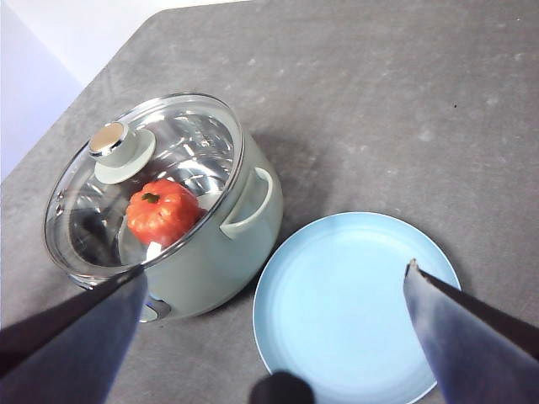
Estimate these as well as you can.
How far should you strafe to line up with the blue plate at (332, 323), in m? Use a full sentence.

The horizontal offset in the image from the tool tip to the blue plate at (332, 323) is 0.06 m to the right.

Give the up/down error between the gripper's forward axis and the blue plate at (332, 323), measured in the wrist camera view. (in m) Use a full sentence.

In the wrist camera image, the vertical offset of the blue plate at (332, 323) from the gripper's pointing line is 0.18 m down.

What depth would a depth sensor at the camera report for the blue plate at (332, 323), in m? Use a full sentence.

The blue plate at (332, 323) has a depth from the camera of 0.38 m.

